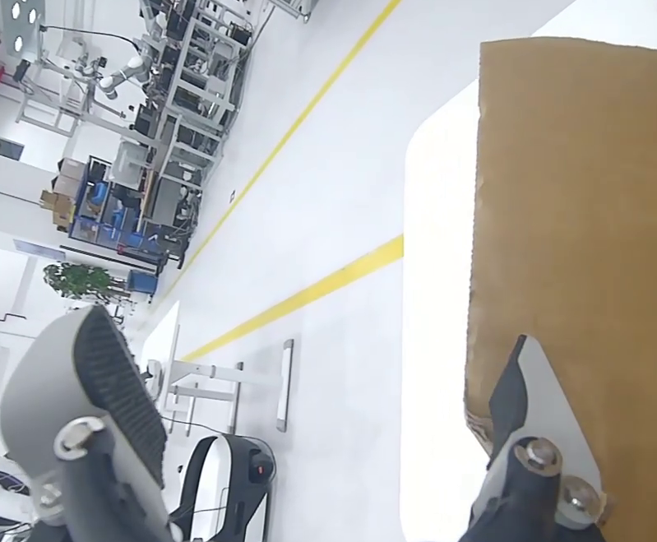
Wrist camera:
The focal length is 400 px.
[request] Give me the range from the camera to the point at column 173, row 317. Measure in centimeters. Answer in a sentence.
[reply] The camera sees the point at column 173, row 317 at a depth of 182.2 centimeters.
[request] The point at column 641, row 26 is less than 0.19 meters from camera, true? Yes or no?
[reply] no
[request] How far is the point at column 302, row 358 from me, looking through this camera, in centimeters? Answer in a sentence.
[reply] Measured from the camera, the point at column 302, row 358 is 197.9 centimeters away.
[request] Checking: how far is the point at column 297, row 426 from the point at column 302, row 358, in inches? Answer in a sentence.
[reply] Measured in 3D, the distance from the point at column 297, row 426 to the point at column 302, row 358 is 13.4 inches.
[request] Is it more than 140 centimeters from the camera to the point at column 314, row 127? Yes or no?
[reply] yes
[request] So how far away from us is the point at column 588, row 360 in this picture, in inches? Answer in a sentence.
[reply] From where the picture was taken, the point at column 588, row 360 is about 4.7 inches away.
